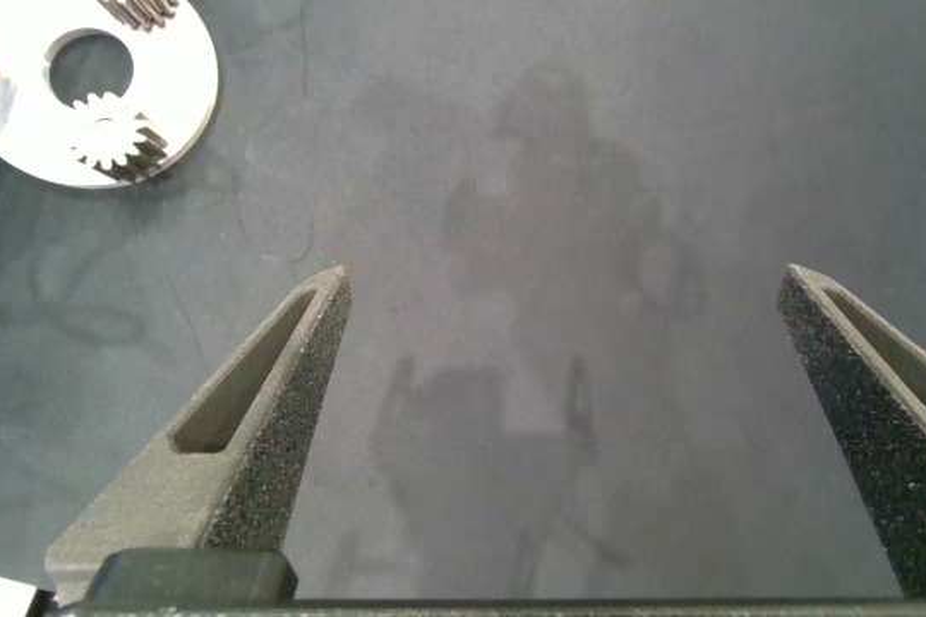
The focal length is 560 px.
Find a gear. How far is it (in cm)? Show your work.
Location: (119, 148)
Endpoints: (92, 167), (133, 112)
Span in pixels = √((133 - 92)² + (167 - 112)²) = 69 px
True span ≈ 3.7 cm
Depth = focal length × true span / span in pixels = 560 × 3.7 / 69 = 30.0 cm
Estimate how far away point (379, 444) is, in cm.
33.3
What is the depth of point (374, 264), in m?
0.341
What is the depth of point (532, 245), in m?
0.352
